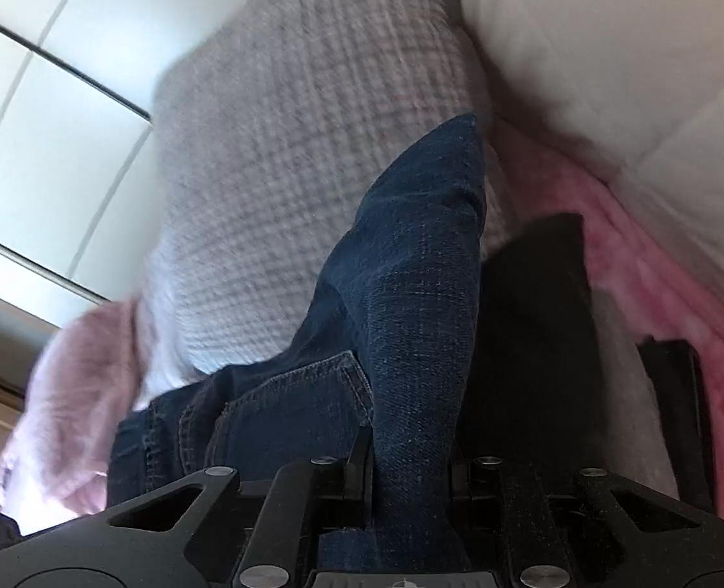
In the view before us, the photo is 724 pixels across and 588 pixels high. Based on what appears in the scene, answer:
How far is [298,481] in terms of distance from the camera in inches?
3.33

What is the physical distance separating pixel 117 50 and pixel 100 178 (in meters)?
0.547

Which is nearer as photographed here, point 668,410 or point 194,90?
point 668,410

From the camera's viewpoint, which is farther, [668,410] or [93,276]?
[93,276]

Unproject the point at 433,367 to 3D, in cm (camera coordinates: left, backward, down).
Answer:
(-1.7, -11.4, 1.8)

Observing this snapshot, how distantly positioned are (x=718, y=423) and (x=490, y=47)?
0.972ft

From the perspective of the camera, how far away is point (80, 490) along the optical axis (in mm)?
563

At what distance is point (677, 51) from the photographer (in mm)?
150

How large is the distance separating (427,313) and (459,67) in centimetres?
26.8

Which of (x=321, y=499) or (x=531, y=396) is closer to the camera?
(x=321, y=499)

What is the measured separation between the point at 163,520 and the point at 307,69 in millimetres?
335

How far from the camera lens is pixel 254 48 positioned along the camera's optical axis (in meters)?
0.356

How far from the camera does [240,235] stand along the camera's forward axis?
1.299ft

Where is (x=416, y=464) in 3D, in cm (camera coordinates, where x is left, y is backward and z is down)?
(-1.2, -10.3, 3.8)

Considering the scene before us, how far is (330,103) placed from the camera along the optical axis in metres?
0.331

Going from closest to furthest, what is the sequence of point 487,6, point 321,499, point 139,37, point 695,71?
point 321,499, point 695,71, point 487,6, point 139,37

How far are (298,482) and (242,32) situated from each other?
393 millimetres

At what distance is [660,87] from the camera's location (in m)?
0.174

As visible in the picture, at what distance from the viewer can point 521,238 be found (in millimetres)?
219

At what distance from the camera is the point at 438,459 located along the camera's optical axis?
104 mm

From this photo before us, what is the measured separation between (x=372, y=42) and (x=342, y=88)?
4.2 cm

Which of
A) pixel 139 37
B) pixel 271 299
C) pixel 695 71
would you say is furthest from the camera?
pixel 139 37

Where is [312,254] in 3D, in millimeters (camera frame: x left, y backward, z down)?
(37, -357, -30)
